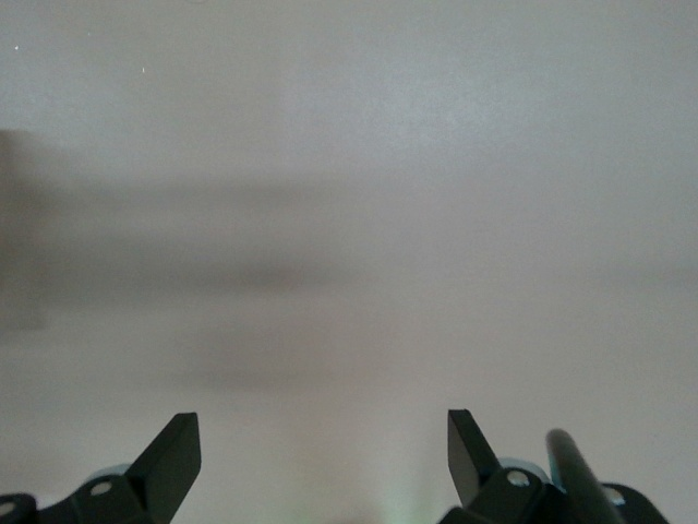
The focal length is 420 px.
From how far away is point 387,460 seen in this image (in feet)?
2.030

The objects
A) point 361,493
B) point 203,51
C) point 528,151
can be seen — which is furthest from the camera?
point 361,493

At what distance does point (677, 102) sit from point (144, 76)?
60.8cm

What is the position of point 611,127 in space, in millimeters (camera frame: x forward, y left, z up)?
(488, -303, 159)

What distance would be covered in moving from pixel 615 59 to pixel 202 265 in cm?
54.0

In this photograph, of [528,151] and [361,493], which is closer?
[528,151]

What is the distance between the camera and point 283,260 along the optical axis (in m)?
0.532

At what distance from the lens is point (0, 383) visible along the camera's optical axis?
1.898 feet

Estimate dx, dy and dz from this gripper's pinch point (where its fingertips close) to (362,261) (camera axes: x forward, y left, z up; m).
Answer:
(0.369, -0.024, 0.063)

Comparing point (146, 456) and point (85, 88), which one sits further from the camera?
point (85, 88)

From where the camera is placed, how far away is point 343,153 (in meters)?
0.495

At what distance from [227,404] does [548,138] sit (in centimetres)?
54.0

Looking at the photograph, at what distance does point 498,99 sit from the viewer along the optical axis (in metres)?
0.479

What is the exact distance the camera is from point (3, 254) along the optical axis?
1.729ft

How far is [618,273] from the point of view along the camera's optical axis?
0.538 metres

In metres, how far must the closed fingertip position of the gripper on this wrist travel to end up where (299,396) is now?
0.446

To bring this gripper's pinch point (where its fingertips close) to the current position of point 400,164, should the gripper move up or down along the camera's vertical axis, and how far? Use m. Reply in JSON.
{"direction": "up", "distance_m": 0.177}

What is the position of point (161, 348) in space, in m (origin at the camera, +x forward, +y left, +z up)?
(0.565, 0.256, -0.114)

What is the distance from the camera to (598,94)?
478 mm

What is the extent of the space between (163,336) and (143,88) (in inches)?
12.12

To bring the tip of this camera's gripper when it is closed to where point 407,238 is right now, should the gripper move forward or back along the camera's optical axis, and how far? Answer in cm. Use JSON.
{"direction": "forward", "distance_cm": 36.1}

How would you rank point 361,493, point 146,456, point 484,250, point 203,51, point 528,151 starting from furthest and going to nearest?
point 361,493, point 484,250, point 528,151, point 203,51, point 146,456

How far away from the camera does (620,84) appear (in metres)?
0.475

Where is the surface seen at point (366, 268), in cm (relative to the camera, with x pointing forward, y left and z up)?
(53.5, -1.9, -0.5)

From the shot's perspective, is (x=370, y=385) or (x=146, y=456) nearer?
(x=146, y=456)

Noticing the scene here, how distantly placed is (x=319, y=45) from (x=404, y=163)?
16.0 cm

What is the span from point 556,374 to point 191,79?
1.960 feet
